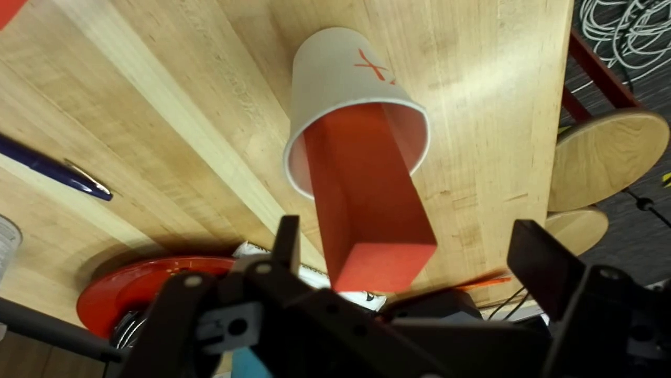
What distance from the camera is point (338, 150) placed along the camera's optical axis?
17.1 cm

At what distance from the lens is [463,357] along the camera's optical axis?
84mm

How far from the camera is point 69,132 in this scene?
0.273 meters

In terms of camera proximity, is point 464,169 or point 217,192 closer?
point 217,192

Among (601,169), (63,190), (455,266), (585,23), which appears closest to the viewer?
(63,190)

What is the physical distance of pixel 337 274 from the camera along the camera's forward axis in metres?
0.157

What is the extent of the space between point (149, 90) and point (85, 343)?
3.481 meters

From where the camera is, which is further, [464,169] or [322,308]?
[464,169]

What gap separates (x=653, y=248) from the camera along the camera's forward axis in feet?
9.680

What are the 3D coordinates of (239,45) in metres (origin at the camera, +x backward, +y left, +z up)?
(-0.242, 0.061, 0.090)

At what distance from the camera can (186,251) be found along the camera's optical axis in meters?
0.405

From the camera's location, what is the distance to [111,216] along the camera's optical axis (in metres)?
0.346

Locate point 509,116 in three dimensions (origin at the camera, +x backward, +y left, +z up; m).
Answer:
(-0.323, -0.145, 0.060)

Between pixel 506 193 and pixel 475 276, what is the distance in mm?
192

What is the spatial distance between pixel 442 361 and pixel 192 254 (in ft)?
1.225

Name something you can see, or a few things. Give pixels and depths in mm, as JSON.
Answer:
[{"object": "dark pen", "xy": [53, 170], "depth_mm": 286}, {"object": "white cup", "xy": [336, 78], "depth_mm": 193}]

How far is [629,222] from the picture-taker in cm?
260.3

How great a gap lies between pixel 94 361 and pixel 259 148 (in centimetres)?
377.8
